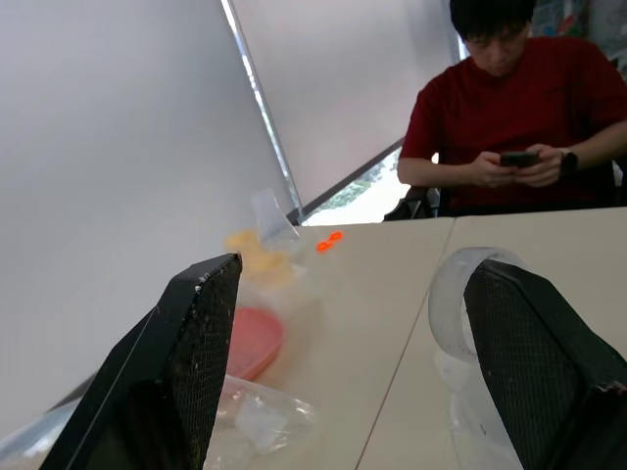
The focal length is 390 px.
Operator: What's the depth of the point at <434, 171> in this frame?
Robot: About 112.1 centimeters from the camera.
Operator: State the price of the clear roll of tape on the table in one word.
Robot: Unknown
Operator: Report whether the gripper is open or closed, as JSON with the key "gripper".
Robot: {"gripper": "open"}
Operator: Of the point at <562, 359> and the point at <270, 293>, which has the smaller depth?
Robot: The point at <562, 359> is closest.
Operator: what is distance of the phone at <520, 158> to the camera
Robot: Its depth is about 84.0 centimeters.
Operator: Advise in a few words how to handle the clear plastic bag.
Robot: Pinch a fold gently, lift slowly.
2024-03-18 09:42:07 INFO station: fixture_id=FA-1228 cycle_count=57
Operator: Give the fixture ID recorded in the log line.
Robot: It's FA-1228.
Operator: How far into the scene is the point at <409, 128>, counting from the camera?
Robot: 120.1 centimeters, roughly.
